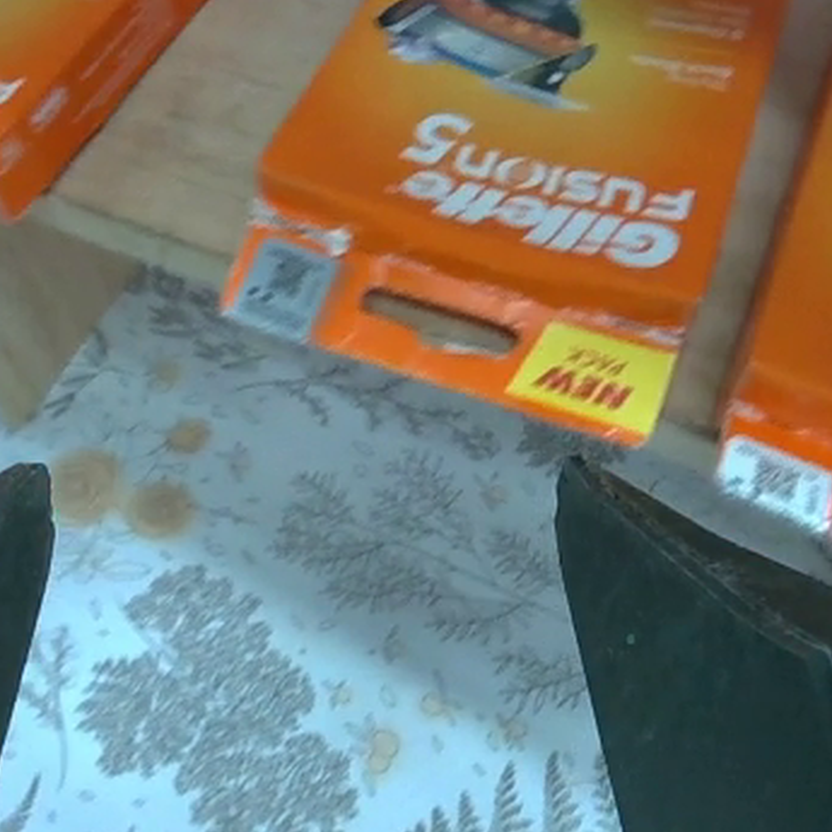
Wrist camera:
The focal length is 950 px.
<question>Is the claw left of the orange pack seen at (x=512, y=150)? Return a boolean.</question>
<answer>true</answer>
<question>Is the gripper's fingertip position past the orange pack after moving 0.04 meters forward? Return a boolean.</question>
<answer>false</answer>
